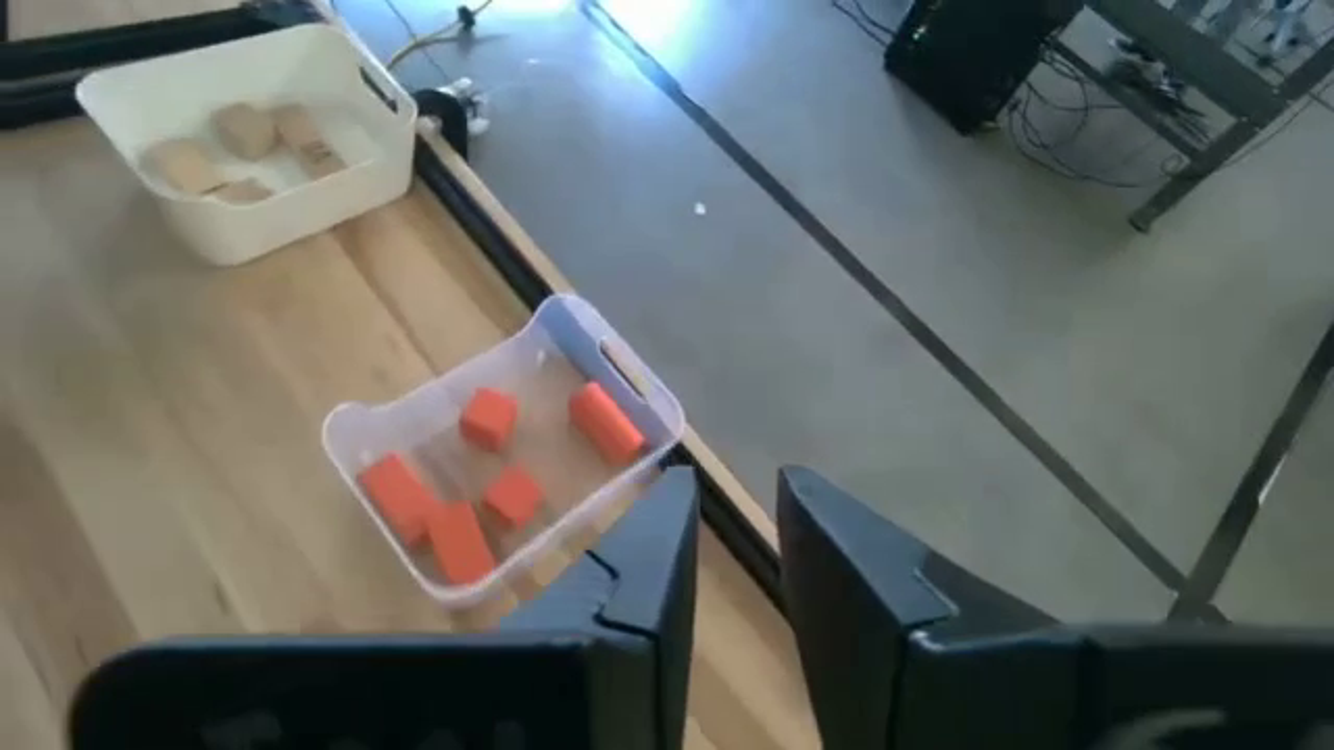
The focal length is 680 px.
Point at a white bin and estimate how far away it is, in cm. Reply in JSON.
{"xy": [151, 101], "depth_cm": 52.2}
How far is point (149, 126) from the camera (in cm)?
53.5
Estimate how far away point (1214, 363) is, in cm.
240.3
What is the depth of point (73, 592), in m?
0.39
